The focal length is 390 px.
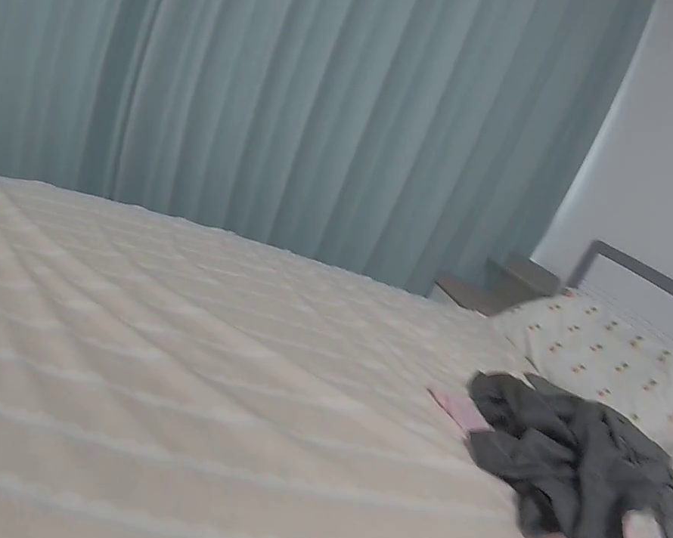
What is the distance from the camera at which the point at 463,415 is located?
0.610 metres

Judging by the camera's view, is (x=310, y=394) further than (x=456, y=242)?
No

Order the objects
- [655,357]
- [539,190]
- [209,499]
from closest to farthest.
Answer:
[209,499], [655,357], [539,190]

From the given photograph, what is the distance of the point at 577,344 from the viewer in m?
1.036

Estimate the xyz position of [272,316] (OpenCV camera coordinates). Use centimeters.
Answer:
(-11.2, 8.2, 68.2)

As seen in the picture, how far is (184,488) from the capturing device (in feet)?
0.926

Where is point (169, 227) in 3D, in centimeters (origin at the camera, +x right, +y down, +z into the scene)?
(-41.1, -11.9, 95.1)

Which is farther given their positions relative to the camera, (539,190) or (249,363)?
(539,190)

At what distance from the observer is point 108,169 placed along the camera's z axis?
122.3 centimetres

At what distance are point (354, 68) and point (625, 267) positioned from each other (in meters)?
1.110

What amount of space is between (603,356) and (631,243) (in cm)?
51.6

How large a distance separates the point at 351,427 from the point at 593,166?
63.95 inches

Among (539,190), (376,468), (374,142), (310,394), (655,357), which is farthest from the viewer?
(539,190)

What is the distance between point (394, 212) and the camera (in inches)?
58.98

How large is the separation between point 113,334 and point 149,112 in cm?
102.3

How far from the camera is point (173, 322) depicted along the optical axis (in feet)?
1.765

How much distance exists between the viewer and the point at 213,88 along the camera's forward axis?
1235 millimetres

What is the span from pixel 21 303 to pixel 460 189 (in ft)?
4.969

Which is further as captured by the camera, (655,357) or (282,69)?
(282,69)

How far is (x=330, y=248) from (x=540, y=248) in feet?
3.056

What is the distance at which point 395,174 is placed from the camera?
1.438 m

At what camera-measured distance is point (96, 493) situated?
24.0cm

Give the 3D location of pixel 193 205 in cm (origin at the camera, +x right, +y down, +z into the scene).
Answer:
(-48.9, -23.5, 134.3)
